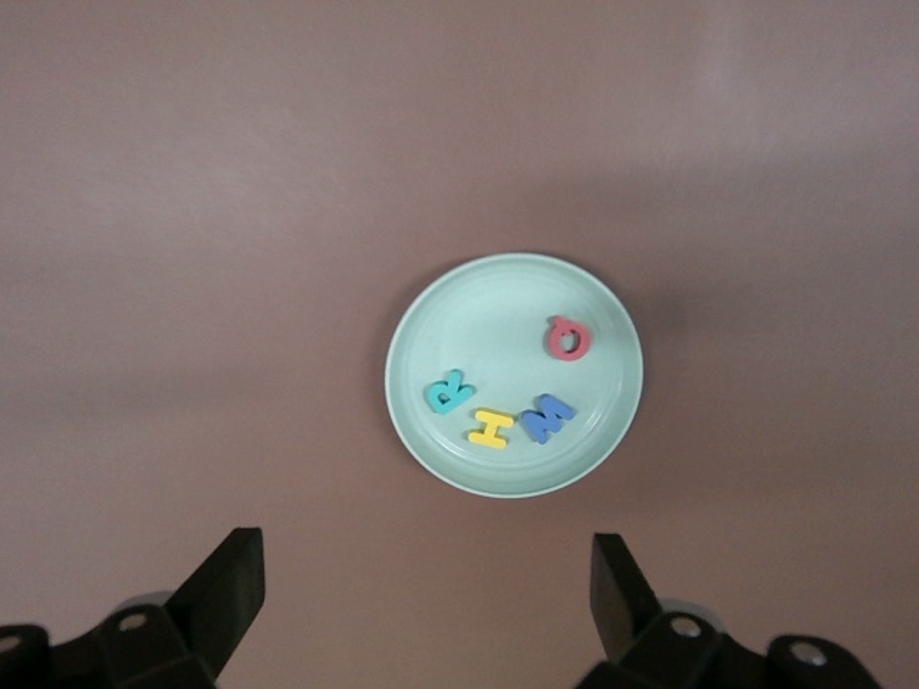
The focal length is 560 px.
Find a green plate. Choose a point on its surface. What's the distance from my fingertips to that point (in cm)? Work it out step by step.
Where the fingertips would meet: at (429, 561), depth ≈ 16.4 cm
Green plate: at (480, 323), depth ≈ 44.0 cm
Ahead = object depth − fingertip depth = 44.0 − 16.4 = 27.6 cm
Right of the fingertips ≈ 2.3 cm
Down from the fingertips ≈ -8.4 cm
Straight-line distance = √(ahead² + right² + down²) = √(27.6² + 2.3² + (-8.4)²) = 28.9 cm
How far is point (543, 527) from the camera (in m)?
0.50
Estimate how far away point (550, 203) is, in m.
0.42
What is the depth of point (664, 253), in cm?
43.4
